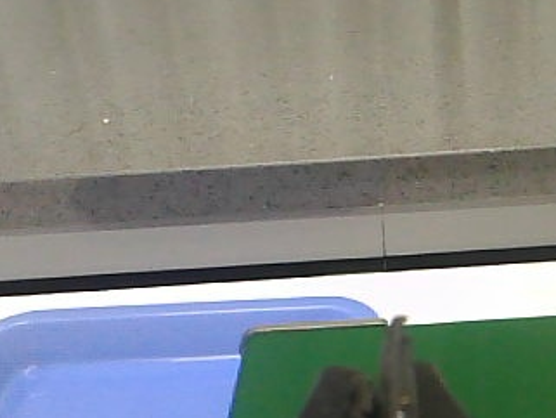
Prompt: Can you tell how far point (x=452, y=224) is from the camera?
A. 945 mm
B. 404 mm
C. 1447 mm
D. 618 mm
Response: D

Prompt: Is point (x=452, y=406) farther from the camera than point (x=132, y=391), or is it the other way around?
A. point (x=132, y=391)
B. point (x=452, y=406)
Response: A

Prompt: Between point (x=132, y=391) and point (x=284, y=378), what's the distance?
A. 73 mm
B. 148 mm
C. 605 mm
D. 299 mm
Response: B

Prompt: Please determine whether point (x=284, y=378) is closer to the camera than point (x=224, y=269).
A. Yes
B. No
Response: A

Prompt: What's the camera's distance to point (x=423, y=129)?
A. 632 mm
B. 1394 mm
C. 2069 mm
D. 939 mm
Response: A

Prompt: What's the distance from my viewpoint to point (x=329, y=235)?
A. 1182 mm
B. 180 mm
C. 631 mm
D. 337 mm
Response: C

